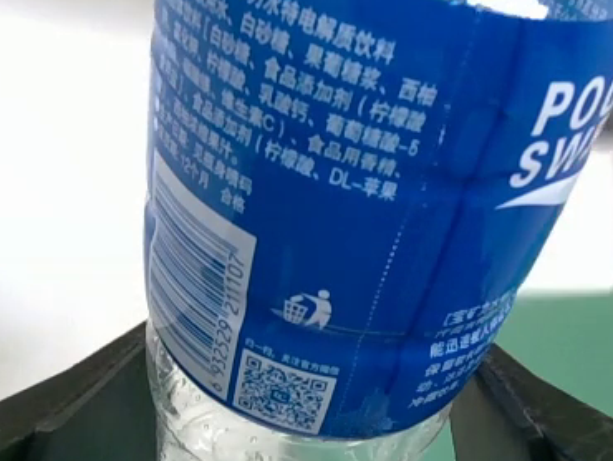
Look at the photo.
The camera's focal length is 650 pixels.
The point at (72, 80) — depth? Measure in cm.
34.7 centimetres
Range to the point at (96, 412)? Measure in cm.
9.2 centimetres
how far is the point at (217, 422) from the point at (300, 141) in real life
Measure in cm.
5.2 centimetres
